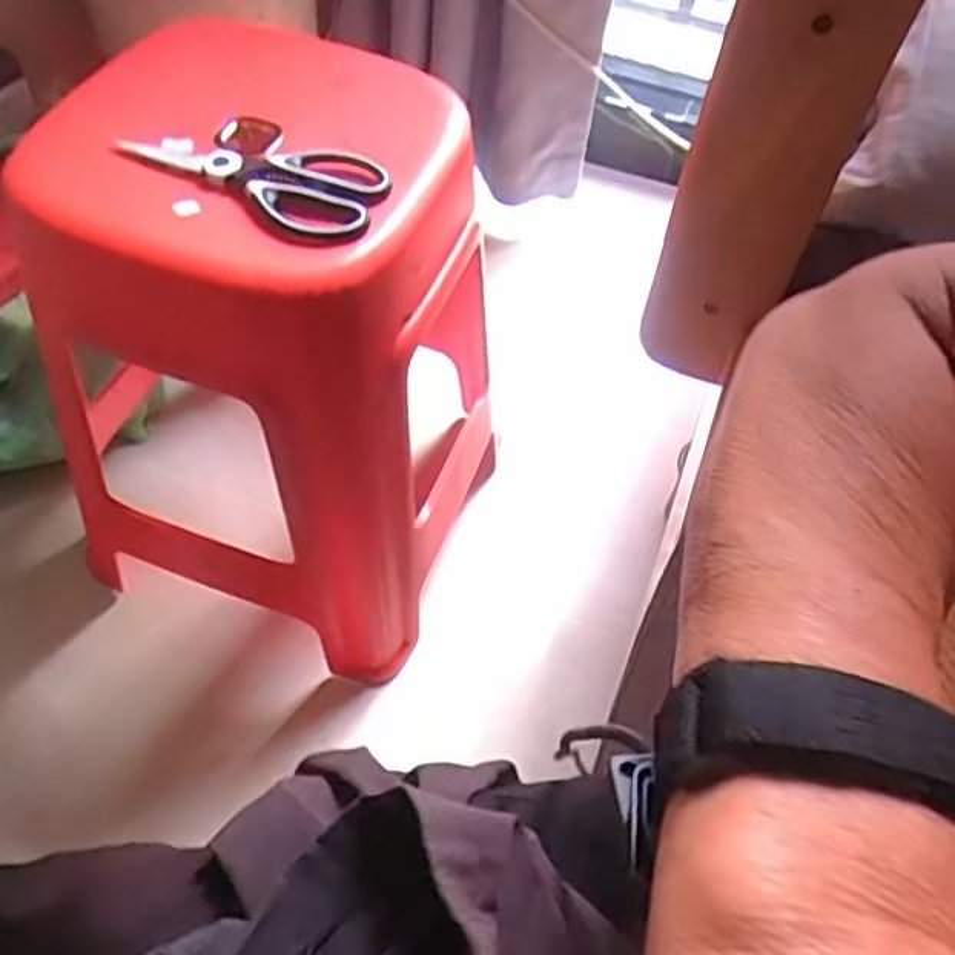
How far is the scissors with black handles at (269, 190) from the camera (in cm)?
57.8
